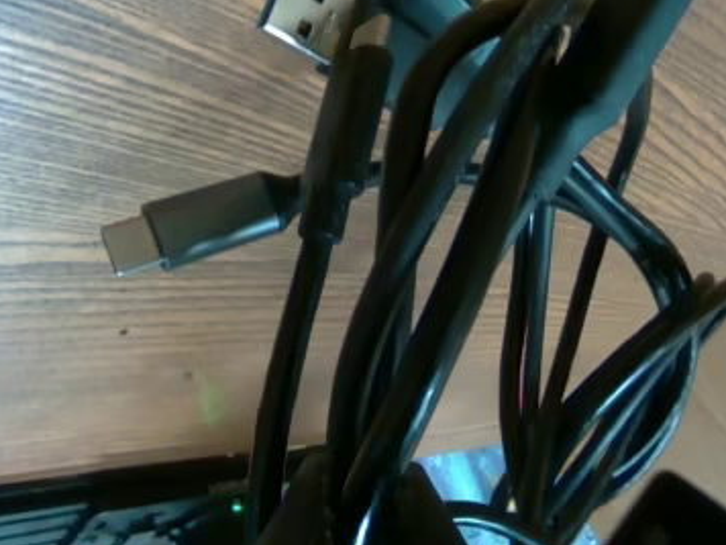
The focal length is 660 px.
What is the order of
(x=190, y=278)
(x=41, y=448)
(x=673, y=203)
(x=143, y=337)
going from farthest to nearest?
1. (x=673, y=203)
2. (x=41, y=448)
3. (x=143, y=337)
4. (x=190, y=278)

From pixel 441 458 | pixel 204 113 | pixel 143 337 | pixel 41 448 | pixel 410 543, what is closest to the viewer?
pixel 410 543

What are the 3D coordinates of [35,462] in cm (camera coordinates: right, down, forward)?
(-18.5, 10.7, 37.8)

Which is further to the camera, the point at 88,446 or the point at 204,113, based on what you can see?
the point at 88,446

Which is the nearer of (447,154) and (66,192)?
(447,154)

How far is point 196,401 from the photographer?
1.314 feet

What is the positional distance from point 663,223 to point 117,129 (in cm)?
39.7

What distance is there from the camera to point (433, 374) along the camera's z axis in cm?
8.1

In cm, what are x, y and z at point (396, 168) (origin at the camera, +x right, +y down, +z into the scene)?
(0.5, -1.5, 9.3)

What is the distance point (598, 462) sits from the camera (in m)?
0.144

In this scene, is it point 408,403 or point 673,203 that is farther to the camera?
point 673,203

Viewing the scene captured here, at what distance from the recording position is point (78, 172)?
0.766 ft

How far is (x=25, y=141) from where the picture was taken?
0.216 metres

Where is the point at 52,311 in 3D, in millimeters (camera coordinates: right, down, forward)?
(-133, 16, 285)

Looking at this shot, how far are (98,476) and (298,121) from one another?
282 millimetres

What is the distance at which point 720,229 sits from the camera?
53.9 cm

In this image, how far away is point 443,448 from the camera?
0.697 meters

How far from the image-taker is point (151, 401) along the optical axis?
37.9 cm

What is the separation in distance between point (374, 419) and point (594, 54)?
0.053 m

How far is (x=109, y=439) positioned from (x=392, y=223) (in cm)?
35.5

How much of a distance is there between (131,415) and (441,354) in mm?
340

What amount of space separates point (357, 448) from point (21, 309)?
23.8 centimetres

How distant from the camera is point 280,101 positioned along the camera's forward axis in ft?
0.805
